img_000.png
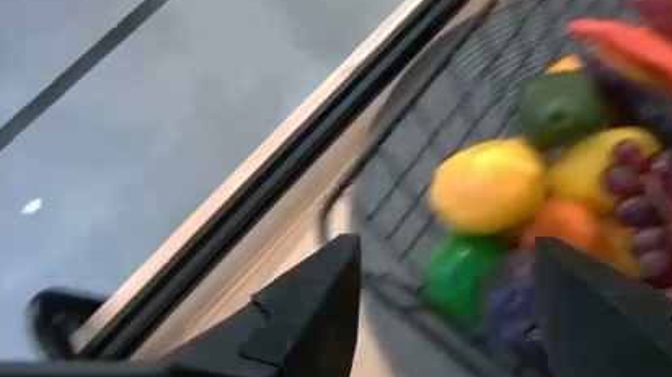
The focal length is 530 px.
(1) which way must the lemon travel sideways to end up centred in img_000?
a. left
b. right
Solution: a. left
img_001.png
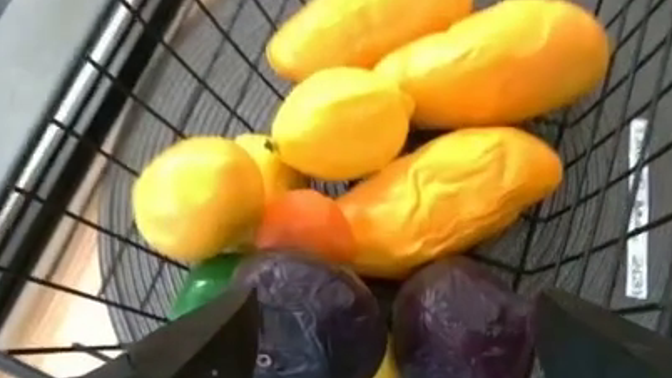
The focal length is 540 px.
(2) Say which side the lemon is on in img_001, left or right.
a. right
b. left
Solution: b. left
